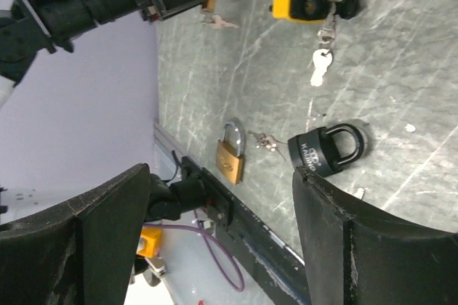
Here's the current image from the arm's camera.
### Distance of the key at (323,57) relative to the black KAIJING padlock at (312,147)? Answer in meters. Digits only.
0.099

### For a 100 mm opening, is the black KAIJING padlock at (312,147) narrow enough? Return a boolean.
True

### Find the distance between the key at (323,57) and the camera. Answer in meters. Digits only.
0.340

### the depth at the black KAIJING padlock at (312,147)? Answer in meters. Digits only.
0.342

